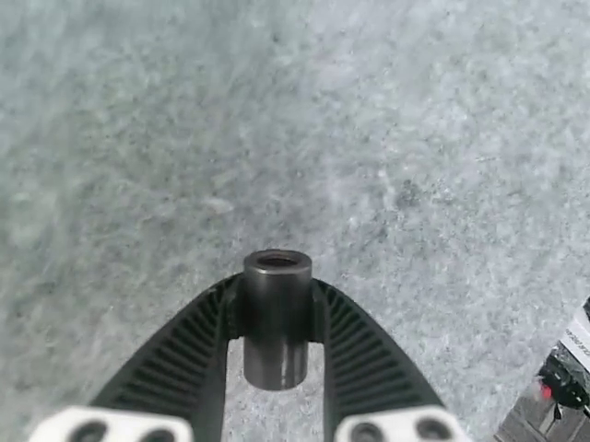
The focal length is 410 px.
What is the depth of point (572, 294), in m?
0.199
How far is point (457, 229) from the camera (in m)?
0.182
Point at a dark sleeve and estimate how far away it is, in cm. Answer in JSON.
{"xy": [276, 350], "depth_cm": 11.8}
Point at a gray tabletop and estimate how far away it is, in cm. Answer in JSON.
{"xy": [138, 110], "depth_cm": 14.7}
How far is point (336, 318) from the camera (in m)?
0.110
